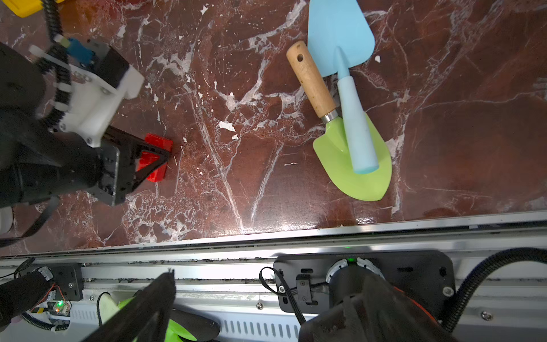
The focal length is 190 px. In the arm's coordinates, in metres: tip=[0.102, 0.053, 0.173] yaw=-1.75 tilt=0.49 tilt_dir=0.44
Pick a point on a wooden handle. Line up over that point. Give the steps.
Wooden handle: at (299, 56)
Where the gripper would land: (302, 202)
Error right in the picture ≈ -0.001 m
Error up in the picture ≈ 0.159 m
Picture right, in the arm's axes = (cos(yaw), sin(yaw)) = (cos(-1.75), sin(-1.75)) = (-0.178, -0.984)
Picture up, in the arm's axes = (-sin(yaw), cos(yaw)) = (0.984, -0.178)
Move = error right × picture right + error up × picture up = -0.001 × (-0.178, -0.984) + 0.159 × (0.984, -0.178) = (0.157, -0.027) m
New position = tip + move = (0.102, 0.053) + (0.157, -0.027) = (0.259, 0.026) m
Length of the move = √(0.157² + (-0.027)²) = 0.159 m
Lined up already (within 0.02 m)? 0.159 ≥ 0.02, so no
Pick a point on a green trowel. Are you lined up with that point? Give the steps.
Green trowel: at (363, 187)
Where the gripper would land: (302, 202)
Error right in the picture ≈ 0.072 m
Error up in the picture ≈ 0.024 m
Picture right, in the arm's axes = (cos(yaw), sin(yaw)) = (cos(-1.75), sin(-1.75)) = (-0.178, -0.984)
Picture up, in the arm's axes = (-sin(yaw), cos(yaw)) = (0.984, -0.178)
Move = error right × picture right + error up × picture up = 0.072 × (-0.178, -0.984) + 0.024 × (0.984, -0.178) = (0.011, -0.075) m
New position = tip + move = (0.102, 0.053) + (0.011, -0.075) = (0.113, -0.022) m
Length of the move = √(0.011² + (-0.075)²) = 0.076 m
Lined up (within 0.02 m)? 0.076 ≥ 0.02, so no
